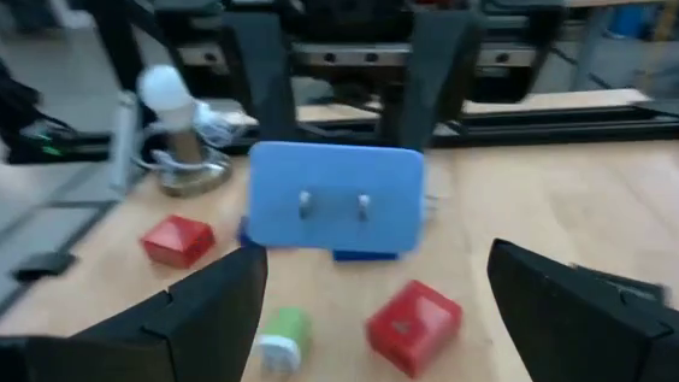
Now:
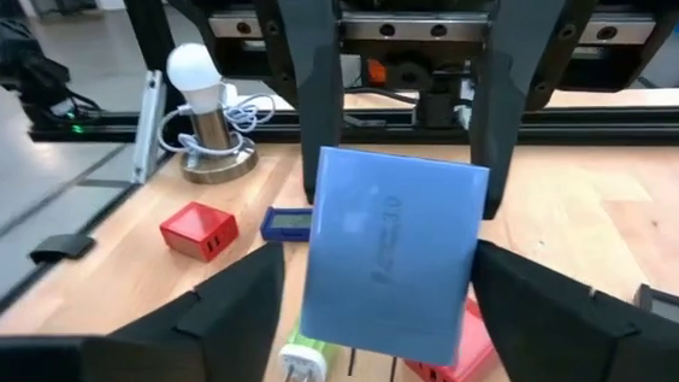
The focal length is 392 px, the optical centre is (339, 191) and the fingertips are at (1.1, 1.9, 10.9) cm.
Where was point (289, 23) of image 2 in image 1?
[247, 55]
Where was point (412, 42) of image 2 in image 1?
[352, 67]
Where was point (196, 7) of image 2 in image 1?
[167, 38]
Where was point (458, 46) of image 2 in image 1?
[390, 69]
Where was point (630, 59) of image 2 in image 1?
[523, 77]
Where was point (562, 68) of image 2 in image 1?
[466, 86]
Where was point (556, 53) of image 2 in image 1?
[458, 76]
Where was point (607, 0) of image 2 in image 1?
[503, 32]
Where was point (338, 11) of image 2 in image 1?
[288, 45]
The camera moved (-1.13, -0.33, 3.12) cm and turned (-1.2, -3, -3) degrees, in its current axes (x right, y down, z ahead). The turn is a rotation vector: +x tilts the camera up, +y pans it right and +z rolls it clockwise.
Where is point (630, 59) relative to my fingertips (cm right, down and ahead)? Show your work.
In image 1: (523, 77)
Lens distortion: small
Without the rotation = (523, 77) rotated by (1.2, 3, 3) degrees = (556, 76)
Shift in x = 556 - 630 = -74 px
Pixels from centre = 556 - 339 = 217 px
Depth = (focal length * move right - pixels from centre * move ahead) / shift = (392 * (-1.13) - 217 * 3.12) / (-74) = (-442.96 - 677.04) / (-74) = -1120 / (-74) = 15.1 cm
Right of the camera ≈ 11.4 cm
Down from the camera ≈ -5.1 cm
Offset = (right, down, depth) - fingertips = (11.4, -5.1, 15.1) - (1.1, 1.9, 10.9) = (10.3, -7.0, 4.2) cm
If I closed now, would that point be between the fingertips? no
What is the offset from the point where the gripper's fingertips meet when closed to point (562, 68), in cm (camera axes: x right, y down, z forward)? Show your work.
In image 1: (466, 86)
Lens distortion: small
Without the rotation = (466, 86) rotated by (1.2, 3, 3) degrees = (496, 83)
Shift in x = 496 - 562 = -66 px
Pixels from centre = 496 - 339 = 157 px
Depth = (focal length * move right - pixels from centre * move ahead) / shift = (392 * (-1.13) - 157 * 3.12) / (-66) = (-442.96 - 489.84) / (-66) = -932.8 / (-66) = 14.1 cm
Right of the camera = (x - centre x) * depth / focal length = (562 - 339) * 14.1 / 392 = 8.0 cm
Down from the camera = (y - centre y) * depth / focal length = (68 - 191) * 14.1 / 392 = -4.4 cm
Offset = (right, down, depth) - fingertips = (8.0, -4.4, 14.1) - (1.1, 1.9, 10.9) = (6.9, -6.3, 3.2) cm
If I closed now, would that point be between the fingertips? no
